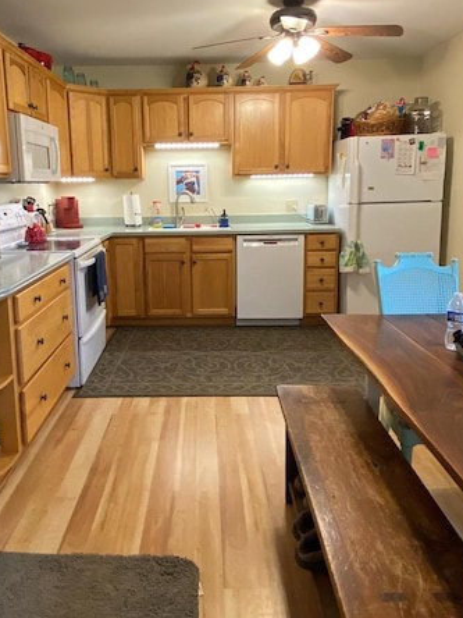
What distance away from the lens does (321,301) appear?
4210 mm

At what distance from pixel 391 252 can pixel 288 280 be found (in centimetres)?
89

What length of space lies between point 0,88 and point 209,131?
1.98 meters

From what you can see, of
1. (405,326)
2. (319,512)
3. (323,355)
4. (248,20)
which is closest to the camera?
(319,512)

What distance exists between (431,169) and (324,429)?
9.25 ft

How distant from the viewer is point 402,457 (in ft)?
5.24

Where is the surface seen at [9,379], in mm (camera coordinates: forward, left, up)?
(2014, 1015, -303)

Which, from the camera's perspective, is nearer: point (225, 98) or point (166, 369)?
point (166, 369)

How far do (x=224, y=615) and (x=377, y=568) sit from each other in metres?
0.66

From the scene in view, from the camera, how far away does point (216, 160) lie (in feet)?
14.1

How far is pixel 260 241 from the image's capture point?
13.2ft

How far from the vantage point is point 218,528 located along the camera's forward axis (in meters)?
1.92

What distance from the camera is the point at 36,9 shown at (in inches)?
100.0

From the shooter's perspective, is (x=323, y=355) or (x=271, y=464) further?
(x=323, y=355)

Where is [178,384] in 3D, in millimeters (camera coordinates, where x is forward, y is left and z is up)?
(3088, 372, -479)

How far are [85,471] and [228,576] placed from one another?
2.87ft

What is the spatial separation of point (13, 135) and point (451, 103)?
3398 mm

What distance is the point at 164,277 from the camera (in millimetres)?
4098

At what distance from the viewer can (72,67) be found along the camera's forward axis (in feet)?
12.8

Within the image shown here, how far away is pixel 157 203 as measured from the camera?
4.39 m

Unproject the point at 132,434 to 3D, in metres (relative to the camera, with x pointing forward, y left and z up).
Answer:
(2.52, 0.55, -0.66)

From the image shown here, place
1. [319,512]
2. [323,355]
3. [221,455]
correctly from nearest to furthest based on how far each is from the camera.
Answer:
1. [319,512]
2. [221,455]
3. [323,355]

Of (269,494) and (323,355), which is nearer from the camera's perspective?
(269,494)
